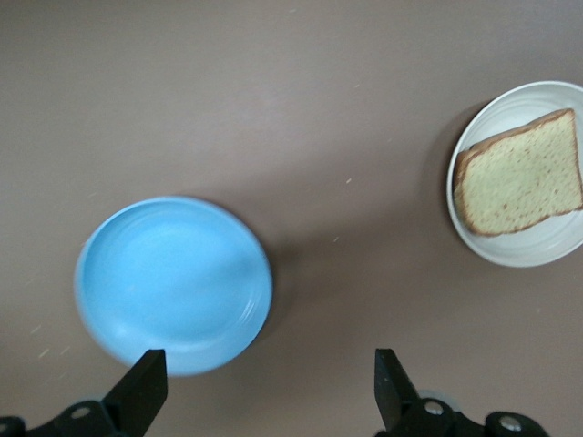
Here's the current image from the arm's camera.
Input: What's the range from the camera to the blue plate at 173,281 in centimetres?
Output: The blue plate at 173,281 has a depth from the camera of 38 cm.
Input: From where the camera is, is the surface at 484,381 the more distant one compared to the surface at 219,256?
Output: Yes
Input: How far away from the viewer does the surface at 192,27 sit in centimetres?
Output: The surface at 192,27 is at a depth of 34 cm.
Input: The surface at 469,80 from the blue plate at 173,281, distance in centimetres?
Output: Straight-line distance, the surface at 469,80 to the blue plate at 173,281: 38 cm.
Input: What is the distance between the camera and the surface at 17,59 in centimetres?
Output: The surface at 17,59 appears at a camera distance of 33 cm.
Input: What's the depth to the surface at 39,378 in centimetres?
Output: From the lens, the surface at 39,378 is about 40 cm away.
